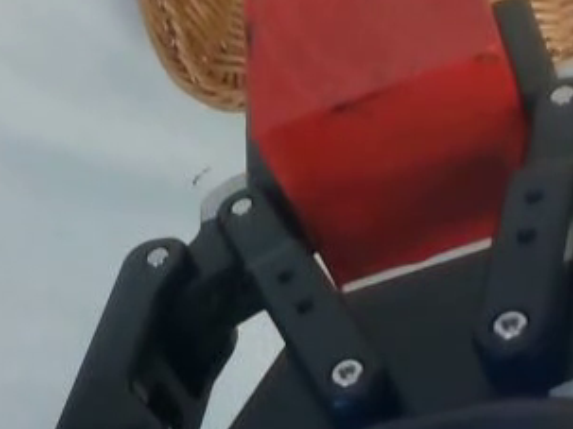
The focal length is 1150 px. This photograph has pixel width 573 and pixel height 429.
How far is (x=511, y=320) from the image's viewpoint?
0.451 feet

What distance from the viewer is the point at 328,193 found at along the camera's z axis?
0.19m

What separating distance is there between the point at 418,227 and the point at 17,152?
1.458 feet

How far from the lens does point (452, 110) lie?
176mm

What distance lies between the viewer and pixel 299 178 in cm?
18.3

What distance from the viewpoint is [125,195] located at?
62.3cm

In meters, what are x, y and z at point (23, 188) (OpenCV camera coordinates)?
(-0.143, -0.014, 0.624)

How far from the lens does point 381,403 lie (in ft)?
0.45

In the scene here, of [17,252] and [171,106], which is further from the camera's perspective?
[17,252]

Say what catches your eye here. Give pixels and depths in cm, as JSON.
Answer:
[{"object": "red cube", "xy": [382, 120], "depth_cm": 17.6}]

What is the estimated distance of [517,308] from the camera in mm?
137

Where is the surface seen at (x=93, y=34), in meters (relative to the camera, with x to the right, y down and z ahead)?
(-0.091, -0.085, 0.547)

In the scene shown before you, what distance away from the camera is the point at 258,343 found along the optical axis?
70.9 cm

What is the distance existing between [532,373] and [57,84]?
0.47 m

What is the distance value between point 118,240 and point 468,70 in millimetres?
495

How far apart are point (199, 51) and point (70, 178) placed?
16.7 centimetres

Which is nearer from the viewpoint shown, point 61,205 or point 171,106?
point 171,106
